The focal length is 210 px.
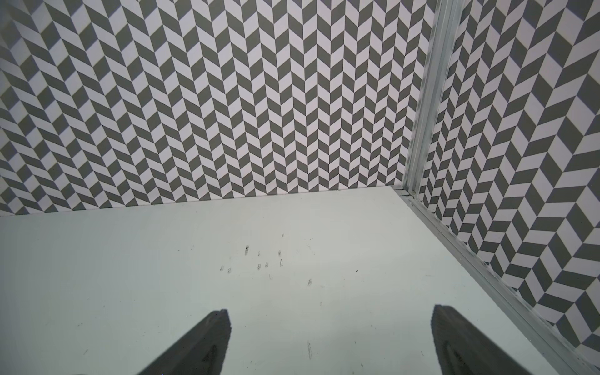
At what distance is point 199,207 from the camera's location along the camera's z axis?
1.490 feet

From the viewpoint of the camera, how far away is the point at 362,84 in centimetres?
43.0

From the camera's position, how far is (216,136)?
1.421 feet

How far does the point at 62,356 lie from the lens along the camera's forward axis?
0.680ft

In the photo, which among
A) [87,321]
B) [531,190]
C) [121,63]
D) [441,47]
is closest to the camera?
[87,321]

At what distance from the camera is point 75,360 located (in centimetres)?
20.4

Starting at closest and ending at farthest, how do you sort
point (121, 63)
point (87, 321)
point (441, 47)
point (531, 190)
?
point (87, 321) → point (531, 190) → point (121, 63) → point (441, 47)

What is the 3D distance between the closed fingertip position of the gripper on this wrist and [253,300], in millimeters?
189

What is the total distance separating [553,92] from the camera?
0.812 ft

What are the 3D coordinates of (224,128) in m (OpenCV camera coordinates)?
(-0.166, -0.120, 0.430)

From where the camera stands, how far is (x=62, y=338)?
0.222m

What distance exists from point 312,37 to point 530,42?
310mm

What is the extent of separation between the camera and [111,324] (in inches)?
9.20

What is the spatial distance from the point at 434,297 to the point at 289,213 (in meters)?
0.264

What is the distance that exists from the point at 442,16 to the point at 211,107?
0.461m

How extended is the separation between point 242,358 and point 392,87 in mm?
492

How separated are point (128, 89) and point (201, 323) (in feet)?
1.503

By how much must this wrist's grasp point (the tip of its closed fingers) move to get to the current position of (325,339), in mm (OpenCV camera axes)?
(15, 90, 120)

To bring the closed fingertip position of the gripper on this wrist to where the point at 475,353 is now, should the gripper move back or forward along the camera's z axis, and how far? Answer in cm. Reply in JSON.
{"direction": "back", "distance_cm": 3.3}

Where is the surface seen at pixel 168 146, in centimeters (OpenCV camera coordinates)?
(-28.0, -8.6, 42.8)

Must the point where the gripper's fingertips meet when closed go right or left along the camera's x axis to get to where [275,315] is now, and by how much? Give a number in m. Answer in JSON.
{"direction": "left", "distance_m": 0.039}

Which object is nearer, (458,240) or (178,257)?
(178,257)

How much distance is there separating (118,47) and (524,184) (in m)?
0.649

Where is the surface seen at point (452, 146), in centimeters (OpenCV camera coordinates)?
(28.3, -8.3, 40.6)

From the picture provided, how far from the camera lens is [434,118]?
448 mm

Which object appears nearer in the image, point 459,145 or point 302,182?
point 459,145
